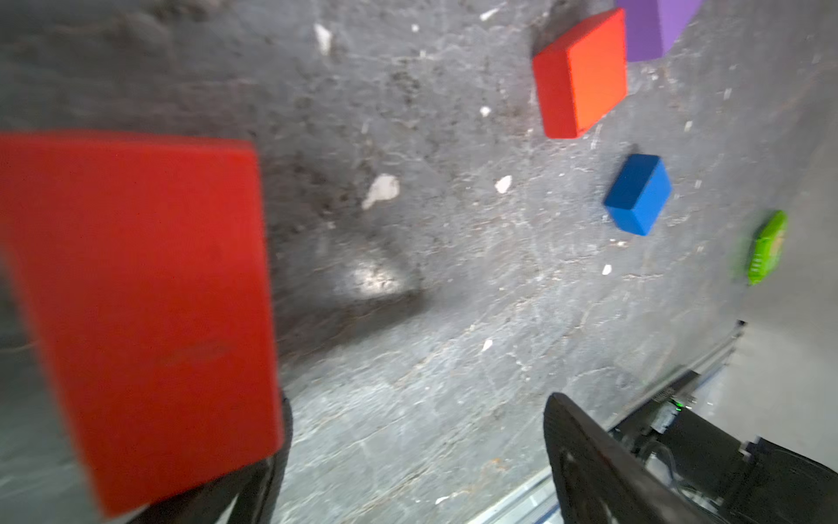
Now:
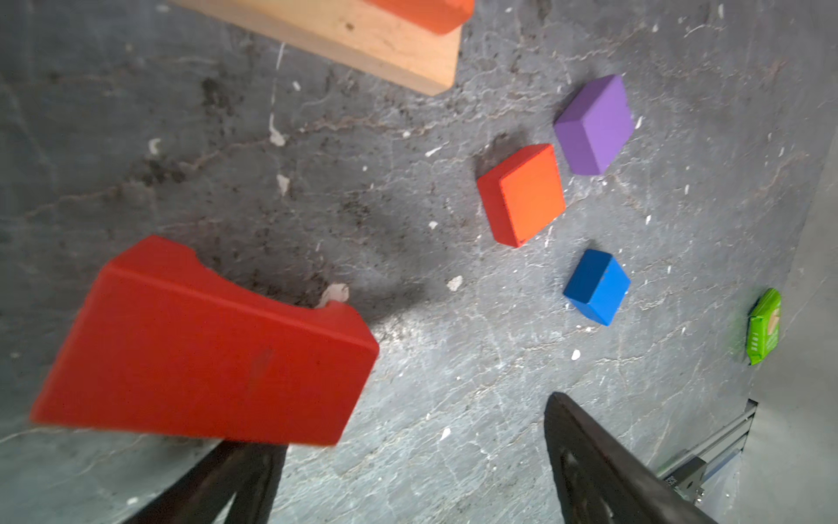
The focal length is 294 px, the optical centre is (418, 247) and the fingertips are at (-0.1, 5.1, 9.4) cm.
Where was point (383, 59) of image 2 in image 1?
out of view
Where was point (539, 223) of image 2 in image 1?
[599, 112]
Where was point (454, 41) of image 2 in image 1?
out of view
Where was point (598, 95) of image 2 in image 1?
out of view
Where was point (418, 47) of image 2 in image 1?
out of view
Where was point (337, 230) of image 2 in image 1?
[385, 108]
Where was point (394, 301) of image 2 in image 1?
[444, 200]
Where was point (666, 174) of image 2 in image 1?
[711, 73]
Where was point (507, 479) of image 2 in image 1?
[538, 389]
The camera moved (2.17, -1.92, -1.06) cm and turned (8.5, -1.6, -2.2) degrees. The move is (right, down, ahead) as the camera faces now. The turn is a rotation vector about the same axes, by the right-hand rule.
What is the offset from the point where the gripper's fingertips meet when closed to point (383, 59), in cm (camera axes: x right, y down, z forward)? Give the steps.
In image 1: out of view, so can't triangulate
Estimated depth ≈ 8.3 cm
Right of the camera ≈ -1.0 cm
Down from the camera ≈ -5.0 cm
Offset = (right, down, depth) − fingertips = (-1.0, -5.0, 8.3) − (-0.1, 5.1, 9.4) = (-0.9, -10.1, -1.1) cm
Between the fingers? no
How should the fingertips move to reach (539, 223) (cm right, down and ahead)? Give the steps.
In image 1: (599, 112)
Lens distortion: small
Corrected for the turn = (599, 112) rotated by (-8.5, 1.6, 2.2) degrees = (605, 167)
Parallax in x = 605 − 539 = 66 px
Pixels from centre = 605 − 418 = 187 px
Depth = (focal length × move right − pixels from centre × move ahead) / parallax = (294 × 2.17 − 187 × (-1.06)) / 66 = (637.98 − (-198.22)) / 66 = 836.2 / 66 = 12.7 cm
Right of the camera = (x − centre x) × depth / focal length = (539 − 418) × 12.7 / 294 = 5.2 cm
Down from the camera = (y − centre y) × depth / focal length = (223 − 247) × 12.7 / 294 = -1.0 cm
Offset = (right, down, depth) − fingertips = (5.2, -1.0, 12.7) − (-0.1, 5.1, 9.4) = (5.3, -6.1, 3.3) cm
Between the fingers? no
